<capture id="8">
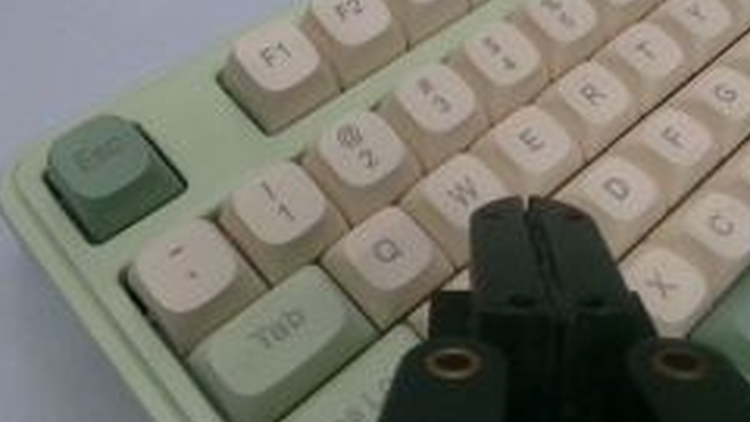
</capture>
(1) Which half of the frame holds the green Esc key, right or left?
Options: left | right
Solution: left
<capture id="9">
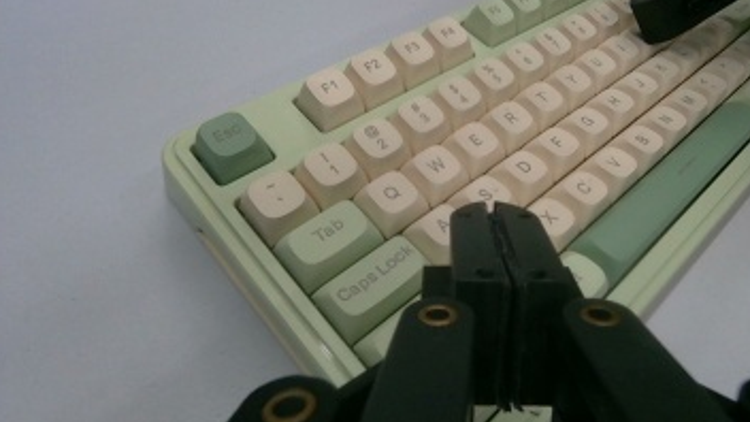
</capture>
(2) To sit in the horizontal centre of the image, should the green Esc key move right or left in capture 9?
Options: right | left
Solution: right
